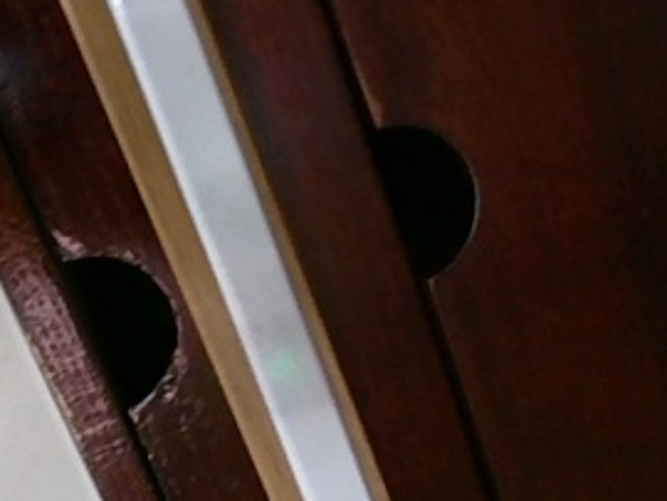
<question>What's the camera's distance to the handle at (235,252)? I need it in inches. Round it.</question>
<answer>8 in</answer>
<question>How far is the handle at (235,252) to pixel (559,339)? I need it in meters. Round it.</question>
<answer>0.11 m</answer>
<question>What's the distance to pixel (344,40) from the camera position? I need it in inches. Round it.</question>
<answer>9 in</answer>
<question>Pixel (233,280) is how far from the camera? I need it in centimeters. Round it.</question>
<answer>20 cm</answer>
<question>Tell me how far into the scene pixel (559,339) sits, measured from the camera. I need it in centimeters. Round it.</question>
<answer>27 cm</answer>
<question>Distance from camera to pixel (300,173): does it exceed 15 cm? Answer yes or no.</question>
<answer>yes</answer>
